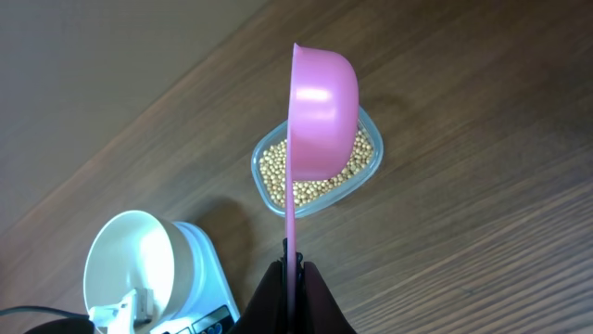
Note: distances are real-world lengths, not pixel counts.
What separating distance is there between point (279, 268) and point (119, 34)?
1.757ft

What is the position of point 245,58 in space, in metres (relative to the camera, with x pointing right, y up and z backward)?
(-0.088, 0.195, -0.544)

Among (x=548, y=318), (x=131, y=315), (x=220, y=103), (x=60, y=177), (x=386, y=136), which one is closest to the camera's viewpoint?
(x=548, y=318)

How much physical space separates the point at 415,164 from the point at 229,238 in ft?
0.960

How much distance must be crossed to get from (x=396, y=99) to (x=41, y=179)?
74.0cm

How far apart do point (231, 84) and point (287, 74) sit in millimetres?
112

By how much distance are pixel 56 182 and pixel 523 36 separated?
89.6 centimetres

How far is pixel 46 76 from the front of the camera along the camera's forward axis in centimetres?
47.7

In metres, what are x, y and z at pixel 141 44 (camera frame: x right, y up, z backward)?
(-0.259, 0.208, -0.507)

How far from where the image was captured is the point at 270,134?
394 millimetres

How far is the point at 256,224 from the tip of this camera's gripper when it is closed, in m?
0.367

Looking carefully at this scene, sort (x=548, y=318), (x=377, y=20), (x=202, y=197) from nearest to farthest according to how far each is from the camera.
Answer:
(x=548, y=318), (x=377, y=20), (x=202, y=197)

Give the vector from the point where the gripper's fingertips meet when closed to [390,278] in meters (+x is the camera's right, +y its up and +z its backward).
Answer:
(0.118, -0.101, -0.268)

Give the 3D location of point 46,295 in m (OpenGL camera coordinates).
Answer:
(-0.506, -0.264, -0.610)

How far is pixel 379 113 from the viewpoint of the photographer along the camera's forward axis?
418 mm

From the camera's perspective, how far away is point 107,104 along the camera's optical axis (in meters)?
0.572

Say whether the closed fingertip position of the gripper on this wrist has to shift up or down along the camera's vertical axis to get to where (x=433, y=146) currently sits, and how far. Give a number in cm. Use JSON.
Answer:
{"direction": "up", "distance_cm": 6.1}

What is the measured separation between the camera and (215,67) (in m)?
0.568

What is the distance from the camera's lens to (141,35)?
1.624 ft

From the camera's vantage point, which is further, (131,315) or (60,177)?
(60,177)

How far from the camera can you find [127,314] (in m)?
0.340

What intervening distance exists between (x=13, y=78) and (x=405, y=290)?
0.638 metres

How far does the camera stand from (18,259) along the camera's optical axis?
67.8 cm

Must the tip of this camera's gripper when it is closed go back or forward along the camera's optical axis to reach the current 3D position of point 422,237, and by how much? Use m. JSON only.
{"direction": "forward", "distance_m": 0.265}

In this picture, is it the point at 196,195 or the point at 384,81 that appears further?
the point at 196,195

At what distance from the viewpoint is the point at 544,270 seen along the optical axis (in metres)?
0.307

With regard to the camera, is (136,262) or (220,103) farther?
(220,103)
